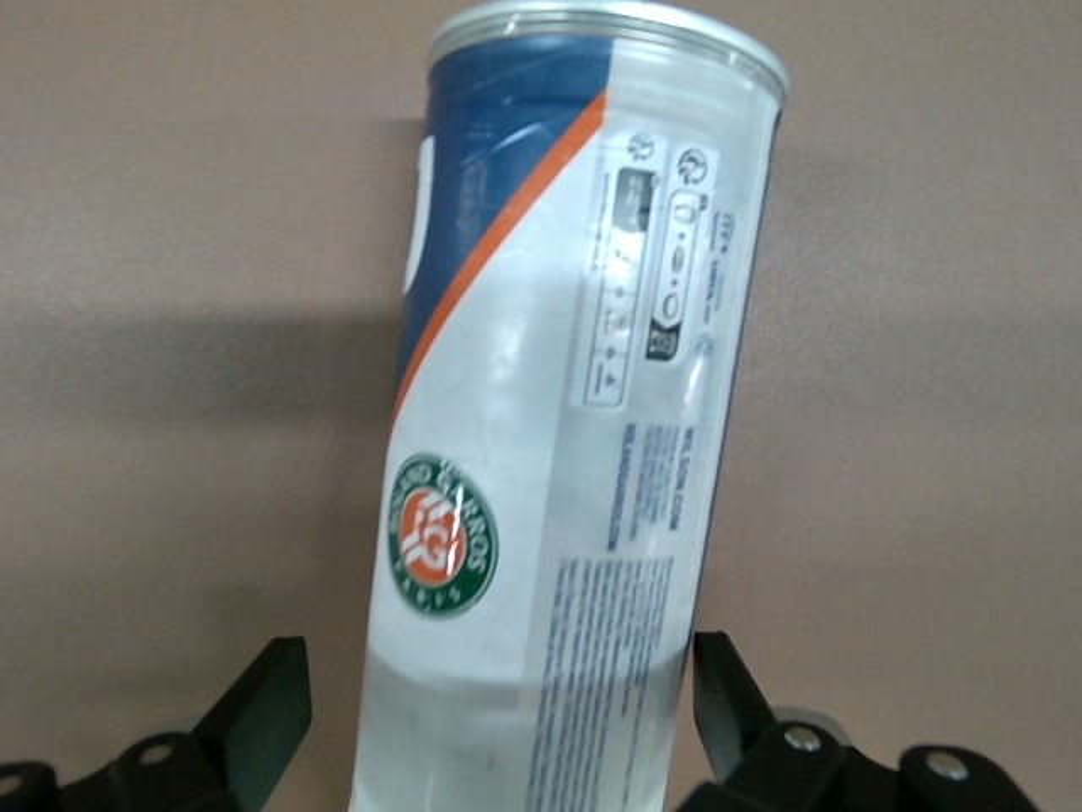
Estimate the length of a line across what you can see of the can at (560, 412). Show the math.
Physical size ≈ 6.2 cm
Endpoints: (398, 394), (724, 431)
Apparent size = sqrt((724 - 398)^2 + (431 - 394)^2) = 328 px
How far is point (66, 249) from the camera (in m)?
0.171
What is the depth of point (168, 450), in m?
0.179
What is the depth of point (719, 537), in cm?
18.9
